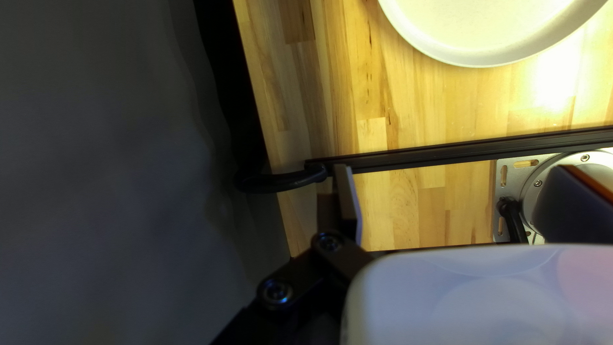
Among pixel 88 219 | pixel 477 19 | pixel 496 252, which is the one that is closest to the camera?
pixel 496 252

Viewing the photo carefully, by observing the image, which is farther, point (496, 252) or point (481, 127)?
point (481, 127)

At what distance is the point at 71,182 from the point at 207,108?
249mm

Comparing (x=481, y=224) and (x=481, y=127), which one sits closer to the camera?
(x=481, y=127)

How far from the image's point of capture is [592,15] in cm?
32.5

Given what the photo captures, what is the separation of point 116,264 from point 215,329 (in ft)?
0.645

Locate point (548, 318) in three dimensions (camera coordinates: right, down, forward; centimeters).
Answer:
(4.4, 2.5, 6.2)

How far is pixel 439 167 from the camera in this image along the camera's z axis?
1.393 feet

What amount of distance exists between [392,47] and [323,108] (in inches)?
4.00

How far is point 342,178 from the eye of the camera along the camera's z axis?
0.128 m

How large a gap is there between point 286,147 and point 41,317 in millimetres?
289

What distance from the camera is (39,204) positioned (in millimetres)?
253

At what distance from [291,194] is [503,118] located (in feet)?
0.904

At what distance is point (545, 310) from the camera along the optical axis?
64 millimetres

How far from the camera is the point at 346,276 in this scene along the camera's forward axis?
3.55 inches

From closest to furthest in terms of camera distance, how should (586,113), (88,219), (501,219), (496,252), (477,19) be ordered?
1. (496,252)
2. (88,219)
3. (477,19)
4. (586,113)
5. (501,219)

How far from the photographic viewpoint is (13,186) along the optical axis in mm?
237

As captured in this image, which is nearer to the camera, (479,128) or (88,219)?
(88,219)

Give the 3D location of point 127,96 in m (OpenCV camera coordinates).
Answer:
(-0.185, -0.087, 0.350)

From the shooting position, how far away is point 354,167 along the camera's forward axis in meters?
0.428

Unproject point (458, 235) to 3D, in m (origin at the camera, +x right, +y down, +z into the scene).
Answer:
(0.209, 0.076, 0.465)

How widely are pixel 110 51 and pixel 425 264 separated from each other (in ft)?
1.218

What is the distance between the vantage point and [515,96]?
0.383 metres
